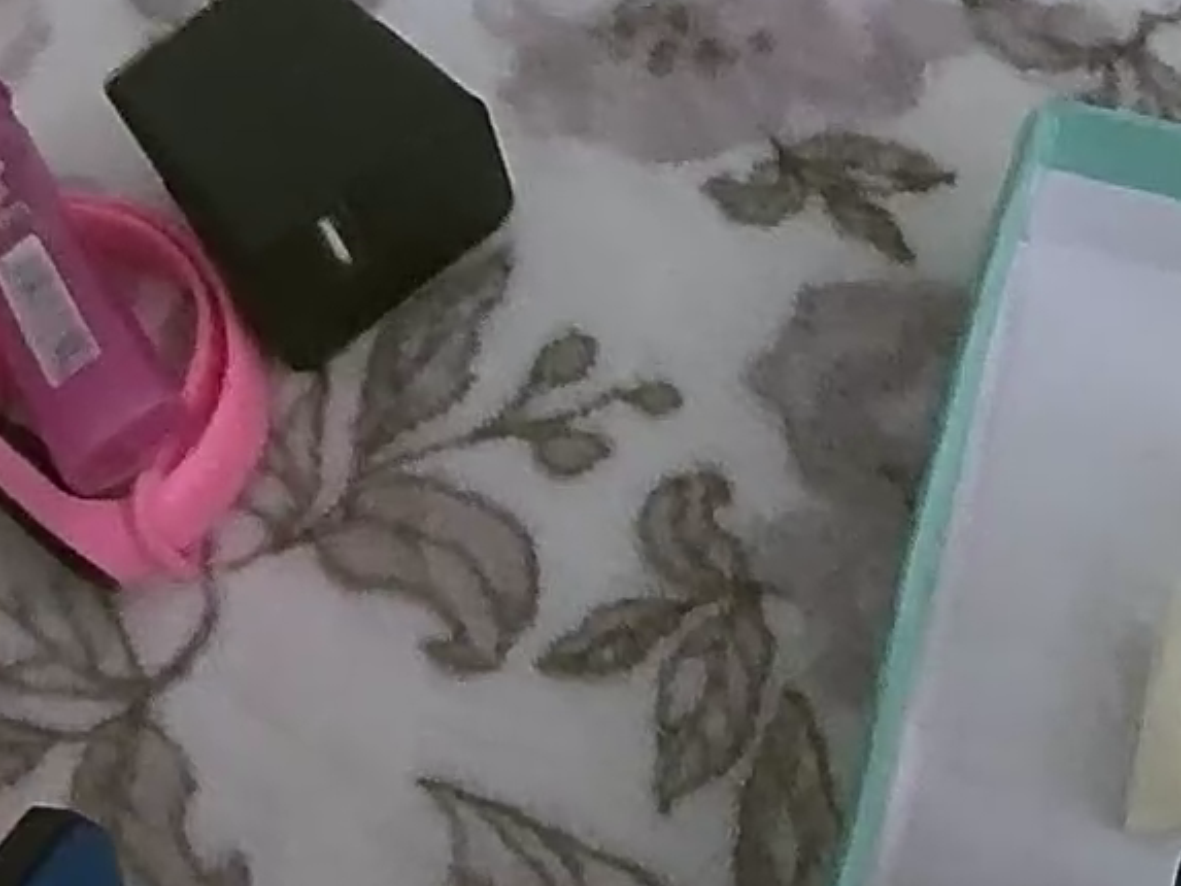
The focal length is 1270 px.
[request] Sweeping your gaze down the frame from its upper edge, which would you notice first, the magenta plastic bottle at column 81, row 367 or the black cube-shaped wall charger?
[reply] the black cube-shaped wall charger
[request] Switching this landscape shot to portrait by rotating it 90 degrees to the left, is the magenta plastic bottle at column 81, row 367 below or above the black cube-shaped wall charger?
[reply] below
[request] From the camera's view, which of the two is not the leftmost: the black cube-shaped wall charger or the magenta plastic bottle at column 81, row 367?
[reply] the black cube-shaped wall charger
